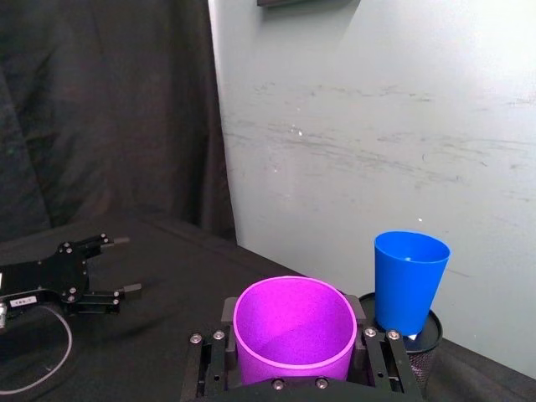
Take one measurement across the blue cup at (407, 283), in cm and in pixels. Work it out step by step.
Physical span ≈ 5.4 cm
Edge pixels: (374, 271), (435, 294)
Span in the image = √((435 − 374)² + (294 − 271)²) = 65 px
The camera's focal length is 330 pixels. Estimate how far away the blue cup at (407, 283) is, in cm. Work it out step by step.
Depth = focal length × physical span / span in the image = 330 × 5.4 / 65 = 27.4 cm
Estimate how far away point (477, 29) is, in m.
0.530
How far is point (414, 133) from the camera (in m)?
0.641
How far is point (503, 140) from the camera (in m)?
0.545
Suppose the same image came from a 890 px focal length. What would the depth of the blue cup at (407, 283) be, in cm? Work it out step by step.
Depth = focal length × physical span / span in the image = 890 × 5.4 / 65 = 73.9 cm
